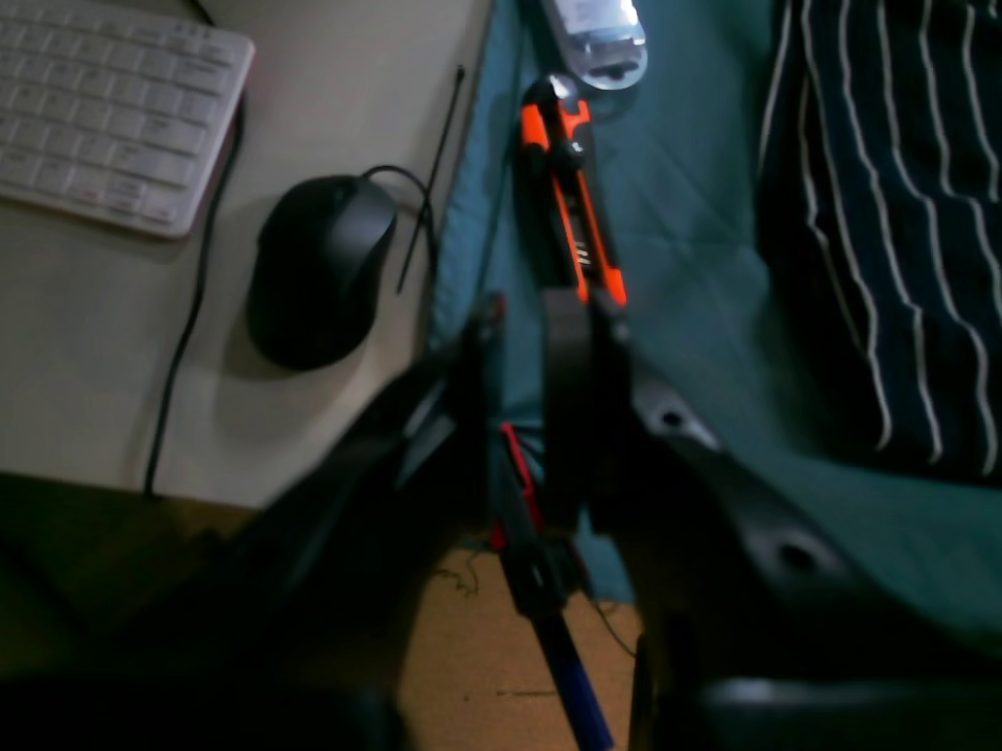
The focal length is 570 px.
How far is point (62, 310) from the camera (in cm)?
29.5
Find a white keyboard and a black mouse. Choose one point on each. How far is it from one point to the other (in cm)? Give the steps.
White keyboard: at (52, 105), depth ≈ 30.9 cm
Black mouse: at (324, 268), depth ≈ 27.3 cm
Offset across the image ≈ 19.3 cm
Depth offset = 30.9 − 27.3 = 3.6 cm
Total distance = √(offset across the image² + depth offset²) = √(19.3² + 3.6²) = 19.6 cm
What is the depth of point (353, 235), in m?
0.282
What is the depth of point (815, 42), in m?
0.349
